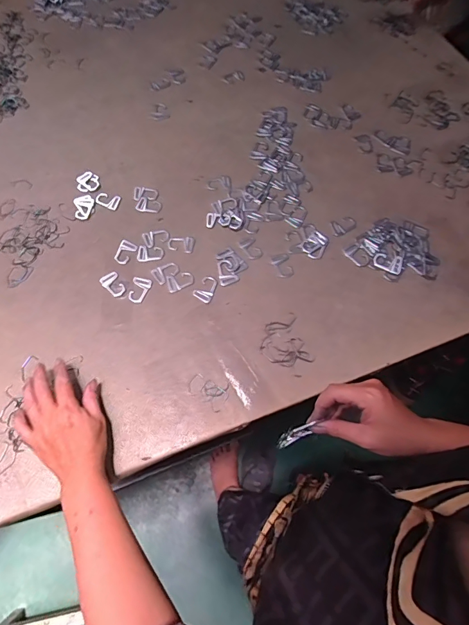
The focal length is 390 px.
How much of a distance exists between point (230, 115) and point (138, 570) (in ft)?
2.426

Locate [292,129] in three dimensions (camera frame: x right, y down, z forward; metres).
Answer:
(0.110, -0.355, 0.734)

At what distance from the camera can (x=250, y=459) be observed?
125.6 centimetres

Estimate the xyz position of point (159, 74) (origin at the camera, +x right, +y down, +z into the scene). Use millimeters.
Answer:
(-161, -506, 780)

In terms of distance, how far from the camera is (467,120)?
780 mm

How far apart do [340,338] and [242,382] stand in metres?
0.163

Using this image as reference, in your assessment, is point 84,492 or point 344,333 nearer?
point 84,492

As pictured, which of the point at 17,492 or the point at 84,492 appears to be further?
the point at 17,492

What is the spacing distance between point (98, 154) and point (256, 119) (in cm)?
31.1

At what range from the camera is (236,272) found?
24.11 inches

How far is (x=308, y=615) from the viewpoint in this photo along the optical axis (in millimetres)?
283

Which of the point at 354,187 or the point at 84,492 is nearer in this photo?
the point at 84,492

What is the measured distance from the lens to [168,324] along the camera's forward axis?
57.9cm

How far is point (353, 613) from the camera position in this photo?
25.9 cm

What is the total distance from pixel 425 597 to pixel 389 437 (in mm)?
202

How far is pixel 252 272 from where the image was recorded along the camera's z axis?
2.020 ft

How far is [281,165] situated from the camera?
0.697 m

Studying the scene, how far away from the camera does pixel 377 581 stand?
0.268 m

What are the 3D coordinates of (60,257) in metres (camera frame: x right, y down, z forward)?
(-0.286, -0.090, 0.610)

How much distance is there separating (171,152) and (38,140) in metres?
0.267

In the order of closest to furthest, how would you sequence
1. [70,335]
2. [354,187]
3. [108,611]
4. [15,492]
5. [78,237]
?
[108,611]
[15,492]
[70,335]
[78,237]
[354,187]

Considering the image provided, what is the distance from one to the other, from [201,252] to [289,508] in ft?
1.384

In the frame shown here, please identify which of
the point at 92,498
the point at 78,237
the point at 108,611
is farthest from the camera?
the point at 78,237
